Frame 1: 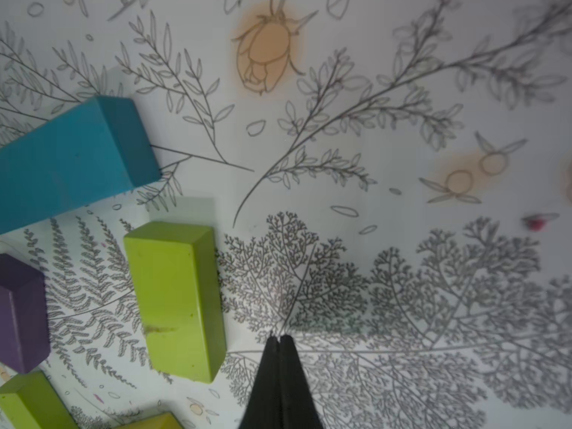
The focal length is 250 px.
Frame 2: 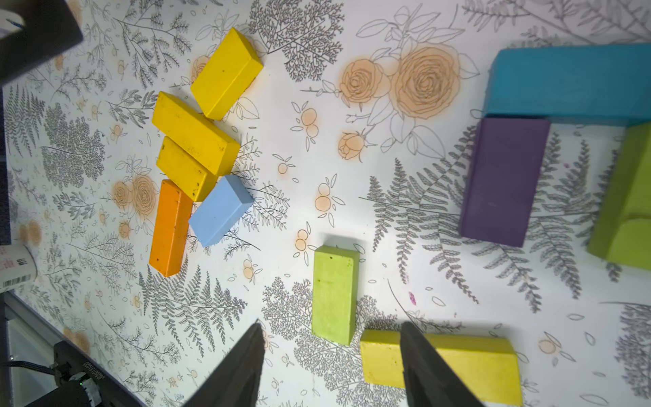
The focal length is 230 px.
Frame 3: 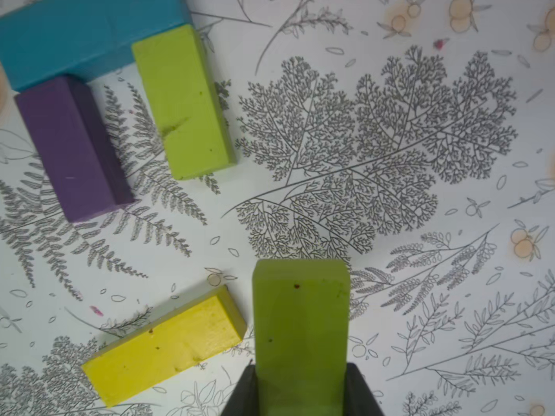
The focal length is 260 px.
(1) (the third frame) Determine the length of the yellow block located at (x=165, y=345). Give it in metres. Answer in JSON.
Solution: {"estimate_m": 0.091}
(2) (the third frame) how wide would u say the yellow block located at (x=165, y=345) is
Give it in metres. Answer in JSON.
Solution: {"estimate_m": 0.030}
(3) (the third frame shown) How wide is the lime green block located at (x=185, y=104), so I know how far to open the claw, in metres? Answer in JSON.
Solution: {"estimate_m": 0.032}
